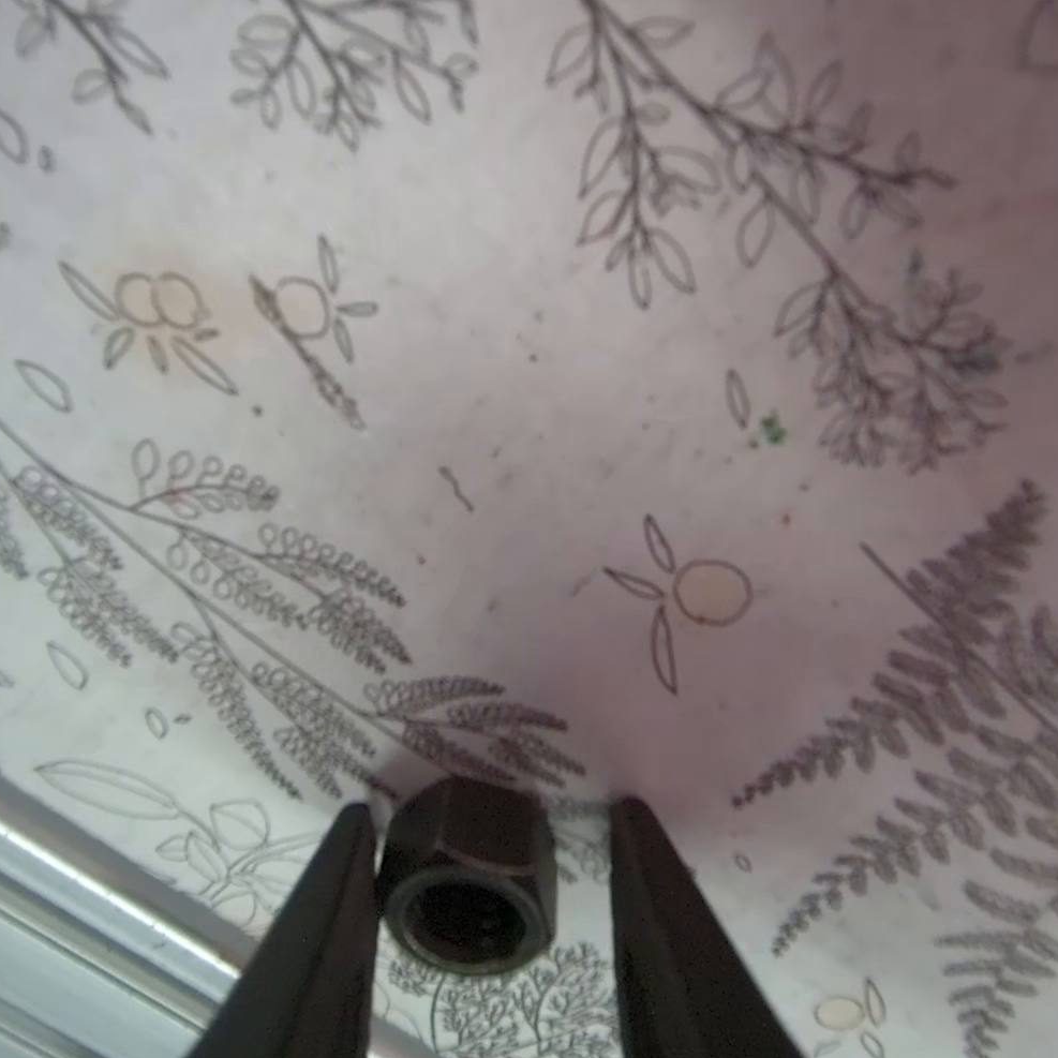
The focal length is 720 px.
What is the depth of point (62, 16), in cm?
6.4
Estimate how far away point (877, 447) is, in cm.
7.2
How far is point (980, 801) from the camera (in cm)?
8.9
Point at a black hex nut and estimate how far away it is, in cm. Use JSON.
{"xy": [465, 879], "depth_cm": 8.9}
